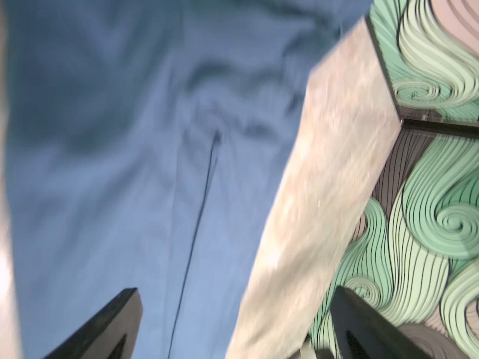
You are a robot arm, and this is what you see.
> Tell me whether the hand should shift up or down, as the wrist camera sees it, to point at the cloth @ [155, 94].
up
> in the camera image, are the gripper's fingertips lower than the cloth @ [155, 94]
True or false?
true
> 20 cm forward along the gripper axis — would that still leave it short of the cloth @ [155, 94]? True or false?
false
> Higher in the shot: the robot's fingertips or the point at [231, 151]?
the point at [231, 151]
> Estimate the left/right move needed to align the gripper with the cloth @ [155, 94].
5.4 cm left
